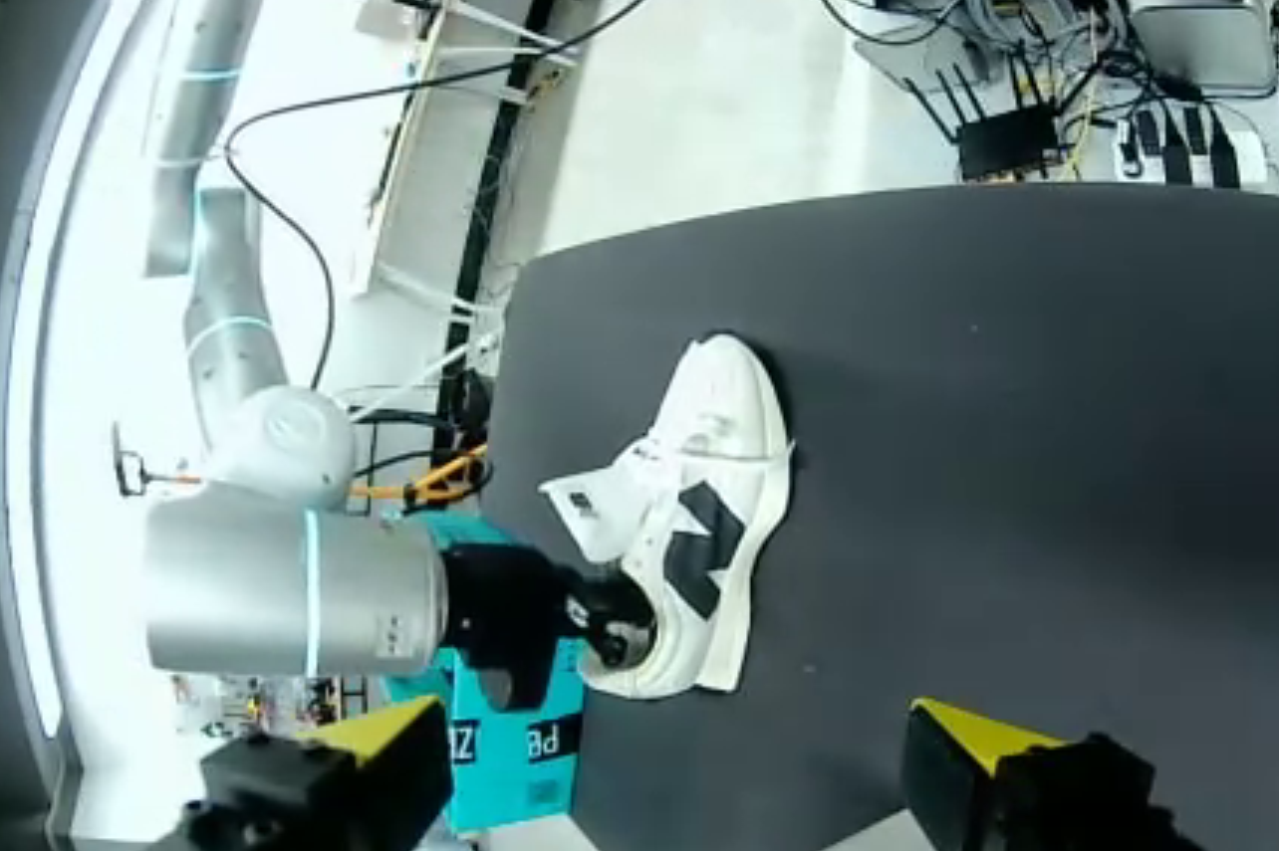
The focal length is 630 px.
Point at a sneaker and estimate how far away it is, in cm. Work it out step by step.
Position in the image: (685, 512)
Edge pixels: (580, 546), (787, 499)
Size in pixels = √((787 - 580)² + (546 - 499)²) = 212 px
Real size ≈ 15.4 cm
Depth = focal length · real size / size in pixels = 630 · 15.4 / 212 = 45.8 cm
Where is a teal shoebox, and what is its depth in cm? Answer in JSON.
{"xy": [518, 756], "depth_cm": 64.4}
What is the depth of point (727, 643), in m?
0.487
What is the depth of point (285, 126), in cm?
240.7
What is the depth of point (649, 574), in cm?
44.6
